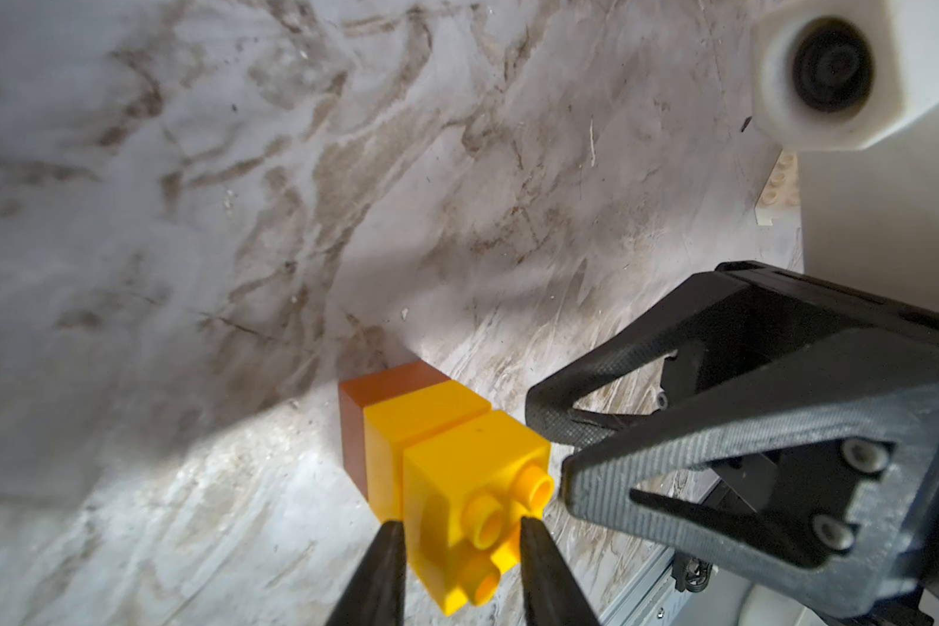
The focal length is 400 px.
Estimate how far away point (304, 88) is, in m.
0.103
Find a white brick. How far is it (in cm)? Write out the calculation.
Pixel: (778, 188)
Edges: (777, 158), (777, 219)
Apparent size = 219 - 158 = 61 px
Actual size ≈ 4.9 cm
Distance = focal length * actual size / apparent size = 400 * 4.9 / 61 = 32.1 cm
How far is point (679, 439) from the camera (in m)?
0.090
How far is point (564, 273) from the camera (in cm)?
18.4
